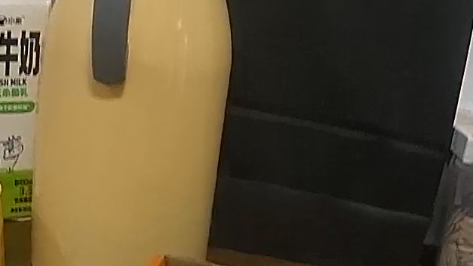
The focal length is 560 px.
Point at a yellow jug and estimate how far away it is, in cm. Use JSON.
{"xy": [137, 44], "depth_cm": 32.9}
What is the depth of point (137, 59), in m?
0.331
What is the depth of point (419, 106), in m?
0.460
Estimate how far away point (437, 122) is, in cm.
46.0
